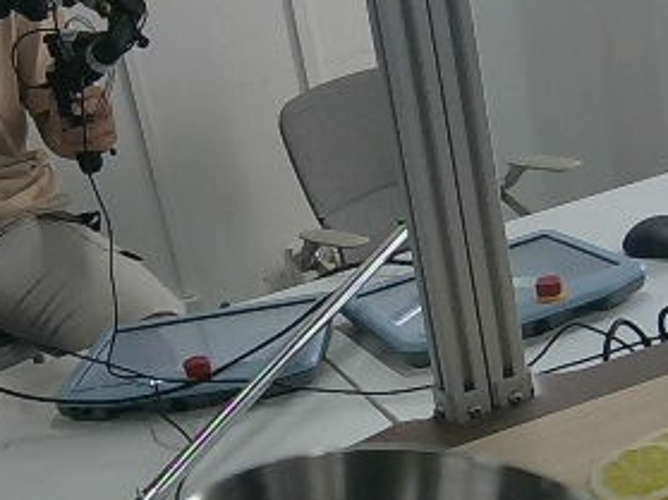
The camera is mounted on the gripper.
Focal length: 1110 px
> Give me the depth of the spot at pixel (x=415, y=25). (in centimetres) Round it.
Maybe 71 centimeters.
> Give the depth of the spot at pixel (x=633, y=316) relative to the camera. (in centimetres) Round it.
Estimated at 119 centimeters.
> whats closer to the camera the spot at pixel (x=357, y=178) or the spot at pixel (x=243, y=448)
The spot at pixel (x=243, y=448) is nearer the lens.
> Is the spot at pixel (x=123, y=278) nearer the camera than the spot at pixel (x=214, y=326) is? (yes/no)
no
> Distance of the spot at pixel (x=65, y=405) from the lens? (in centimetres) Round it.
Roughly 119 centimeters.
